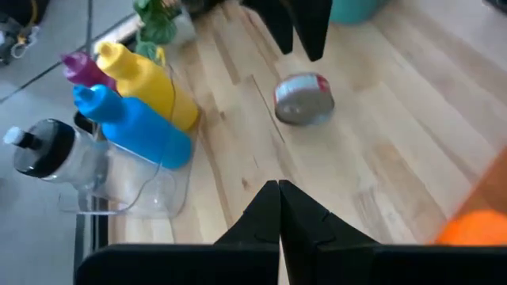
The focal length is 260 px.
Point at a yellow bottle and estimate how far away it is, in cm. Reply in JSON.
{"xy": [143, 81], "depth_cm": 38.2}
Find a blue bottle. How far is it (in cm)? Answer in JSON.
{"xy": [136, 129], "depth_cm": 35.9}
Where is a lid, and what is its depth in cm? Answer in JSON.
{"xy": [44, 143], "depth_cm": 27.1}
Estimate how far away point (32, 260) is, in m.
1.649
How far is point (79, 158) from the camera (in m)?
0.293
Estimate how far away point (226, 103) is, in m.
0.486
